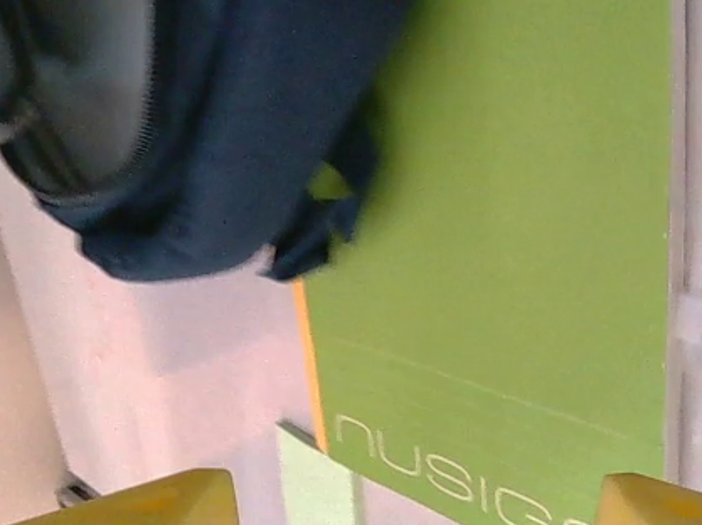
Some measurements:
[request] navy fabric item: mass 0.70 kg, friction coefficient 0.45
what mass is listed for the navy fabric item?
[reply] 0.70 kg
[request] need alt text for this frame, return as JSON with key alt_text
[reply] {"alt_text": "Dark navy zippered fabric item in front of a green panel with pale lettering, with yellow gripper tips at the bottom edge"}
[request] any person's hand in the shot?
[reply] No, none visible.
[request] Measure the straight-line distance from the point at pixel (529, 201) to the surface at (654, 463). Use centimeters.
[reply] 7.1 cm
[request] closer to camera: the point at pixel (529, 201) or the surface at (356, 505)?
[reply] The point at pixel (529, 201)
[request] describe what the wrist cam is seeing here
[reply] A dark navy fabric item with a zipper, likely a bag or pouch, hangs into the upper left, in front of a large green panel with pale lettering near its bottom edge. The surface behind is pale pinkish white. Two yellow gripper fingertips poke in at the bottom of the frame.
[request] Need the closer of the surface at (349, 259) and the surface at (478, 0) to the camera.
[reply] The surface at (478, 0)
